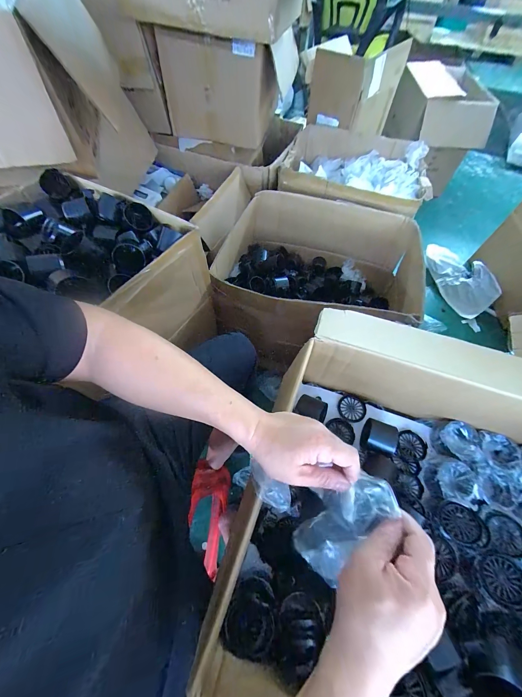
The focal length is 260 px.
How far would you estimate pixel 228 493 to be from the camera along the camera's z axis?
864 mm

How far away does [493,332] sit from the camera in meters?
1.240

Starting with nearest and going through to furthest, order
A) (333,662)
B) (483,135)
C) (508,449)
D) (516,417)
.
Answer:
1. (333,662)
2. (516,417)
3. (508,449)
4. (483,135)

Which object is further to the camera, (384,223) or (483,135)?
(483,135)

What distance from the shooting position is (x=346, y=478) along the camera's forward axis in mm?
280

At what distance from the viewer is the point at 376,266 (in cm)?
103.0

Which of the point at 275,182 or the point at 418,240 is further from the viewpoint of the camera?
the point at 275,182

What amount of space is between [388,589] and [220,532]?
0.641 metres

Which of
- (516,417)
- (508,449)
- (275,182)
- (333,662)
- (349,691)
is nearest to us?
(349,691)

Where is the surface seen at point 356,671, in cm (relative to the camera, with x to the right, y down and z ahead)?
(7.1, 24.0, 19.0)

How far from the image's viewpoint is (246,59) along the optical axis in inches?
33.52

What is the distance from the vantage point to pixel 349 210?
0.921m

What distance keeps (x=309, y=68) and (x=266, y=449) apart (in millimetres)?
1791

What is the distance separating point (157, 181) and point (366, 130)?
985mm

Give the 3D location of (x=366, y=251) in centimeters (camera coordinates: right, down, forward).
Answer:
(42.0, -38.3, 101.6)

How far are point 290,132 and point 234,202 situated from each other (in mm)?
729

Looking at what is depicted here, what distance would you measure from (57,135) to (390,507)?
2.923 feet

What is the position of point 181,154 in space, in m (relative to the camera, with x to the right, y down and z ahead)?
(-0.331, -0.809, 1.066)

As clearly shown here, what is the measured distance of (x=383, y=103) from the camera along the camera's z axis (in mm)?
1422

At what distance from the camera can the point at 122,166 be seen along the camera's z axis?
2.524ft

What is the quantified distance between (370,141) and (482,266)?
2.741 feet

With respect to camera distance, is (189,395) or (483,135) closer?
(189,395)

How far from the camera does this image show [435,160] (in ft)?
5.729
